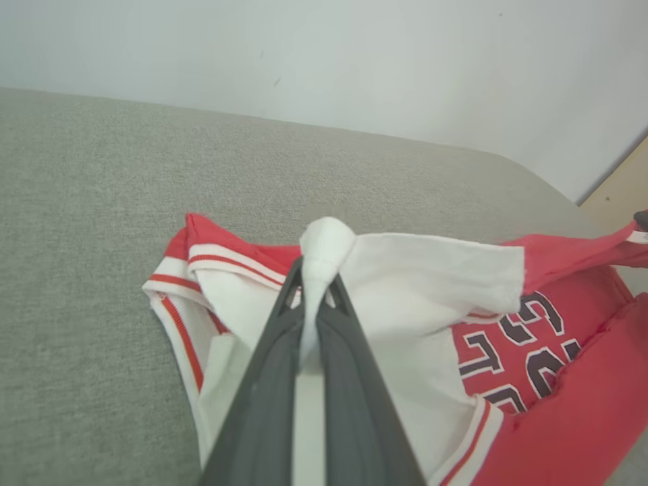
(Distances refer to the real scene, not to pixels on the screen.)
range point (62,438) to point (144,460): 3.0 centimeters
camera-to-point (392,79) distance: 59.2 centimeters
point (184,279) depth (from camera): 15.4 centimeters
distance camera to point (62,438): 10.9 centimeters
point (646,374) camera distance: 25.3 centimeters
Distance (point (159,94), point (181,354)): 44.6 centimeters
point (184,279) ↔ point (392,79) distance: 57.2 centimeters
